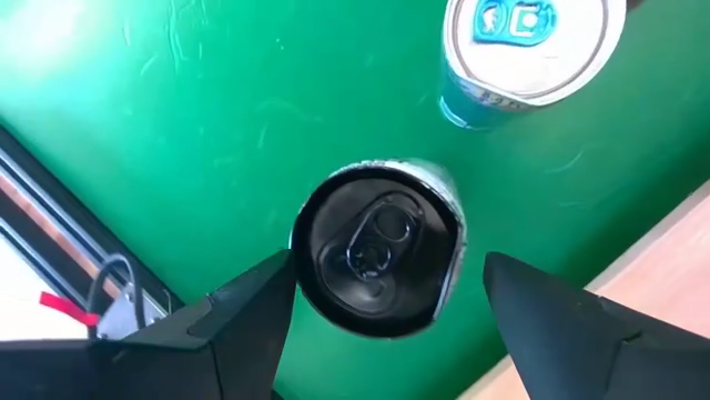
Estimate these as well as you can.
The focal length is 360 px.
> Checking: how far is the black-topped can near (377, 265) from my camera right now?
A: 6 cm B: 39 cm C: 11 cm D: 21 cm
C
